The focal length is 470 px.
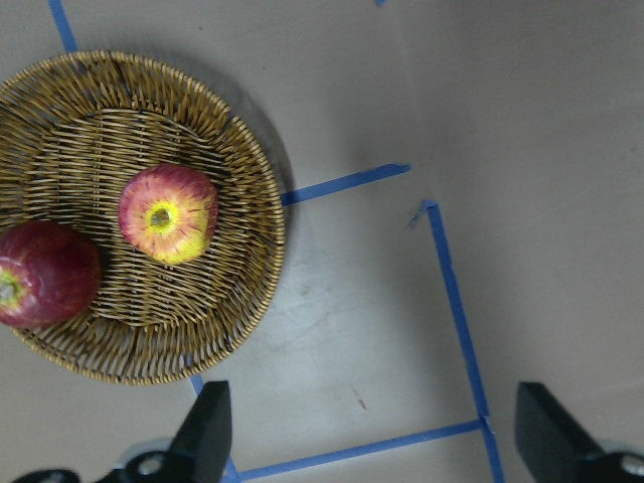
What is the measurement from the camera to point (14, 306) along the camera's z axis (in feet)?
1.02

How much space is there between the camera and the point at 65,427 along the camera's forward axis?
424mm

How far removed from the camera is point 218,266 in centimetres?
37.9

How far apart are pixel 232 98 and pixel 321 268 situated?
0.492ft

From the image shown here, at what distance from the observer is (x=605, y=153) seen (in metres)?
0.35

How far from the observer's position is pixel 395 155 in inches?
14.16

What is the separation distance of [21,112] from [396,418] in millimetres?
384

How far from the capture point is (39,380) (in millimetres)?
415

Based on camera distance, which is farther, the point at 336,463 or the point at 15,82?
the point at 336,463

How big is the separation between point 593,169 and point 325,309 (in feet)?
0.78

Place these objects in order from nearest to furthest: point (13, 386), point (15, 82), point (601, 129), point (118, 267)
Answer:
point (15, 82) → point (601, 129) → point (118, 267) → point (13, 386)

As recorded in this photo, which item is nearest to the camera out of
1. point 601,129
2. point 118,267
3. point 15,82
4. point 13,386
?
point 15,82

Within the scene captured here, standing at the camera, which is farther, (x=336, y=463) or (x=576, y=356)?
(x=336, y=463)

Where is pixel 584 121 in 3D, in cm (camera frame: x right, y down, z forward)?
(19.4, -9.0, 34.9)

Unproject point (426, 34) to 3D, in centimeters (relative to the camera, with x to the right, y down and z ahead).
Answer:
(7.3, -15.1, 34.0)

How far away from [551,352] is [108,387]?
38.6 cm

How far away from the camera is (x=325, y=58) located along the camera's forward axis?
34.6 centimetres

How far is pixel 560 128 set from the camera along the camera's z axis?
0.35 meters

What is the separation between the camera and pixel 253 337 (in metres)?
0.40

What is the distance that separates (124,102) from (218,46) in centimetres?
8.2

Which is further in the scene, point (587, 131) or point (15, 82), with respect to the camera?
point (587, 131)

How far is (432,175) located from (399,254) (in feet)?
0.22

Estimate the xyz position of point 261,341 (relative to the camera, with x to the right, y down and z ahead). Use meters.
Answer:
(-0.056, 0.086, 0.398)
